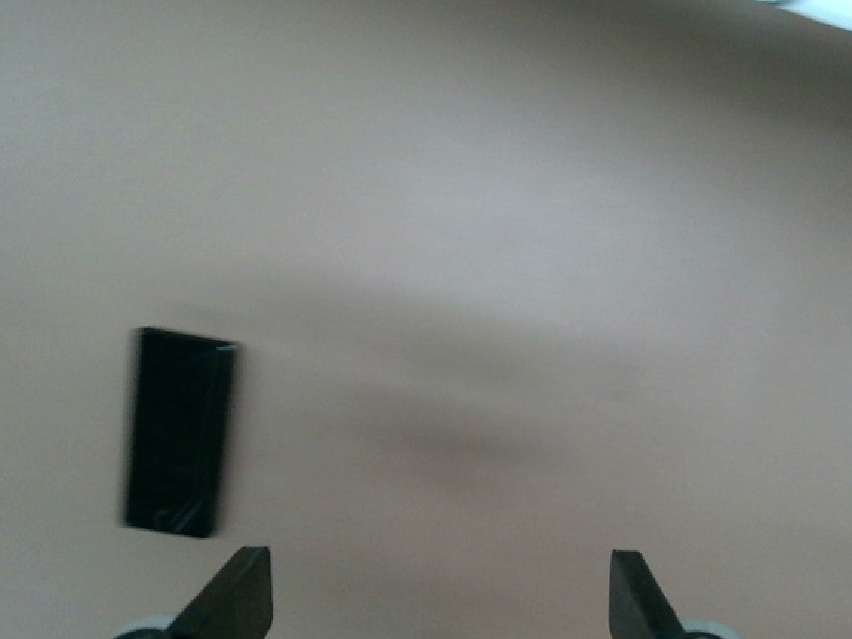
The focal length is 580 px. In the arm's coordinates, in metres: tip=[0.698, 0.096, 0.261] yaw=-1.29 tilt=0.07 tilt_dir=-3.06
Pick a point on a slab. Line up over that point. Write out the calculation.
Slab: at (178, 432)
Spot straight below the gripper: (470, 372)
Error right in the picture ≈ -0.219 m
Error up in the picture ≈ -0.040 m
Picture right, in the arm's axes = (cos(yaw), sin(yaw)) = (cos(-1.29), sin(-1.29)) = (0.277, -0.961)
Picture up, in the arm's axes = (-sin(yaw), cos(yaw)) = (0.961, 0.277)
Move = error right × picture right + error up × picture up = -0.219 × (0.277, -0.961) + (-0.040) × (0.961, 0.277) = (-0.099, 0.199) m
Target = tip + move = (0.698, 0.096) + (-0.099, 0.199) = (0.599, 0.295) m
Distance to move = √((-0.099)² + 0.199²) = 0.222 m
Lined up before the move (within 0.02 m)? 0.222 ≥ 0.02, so no
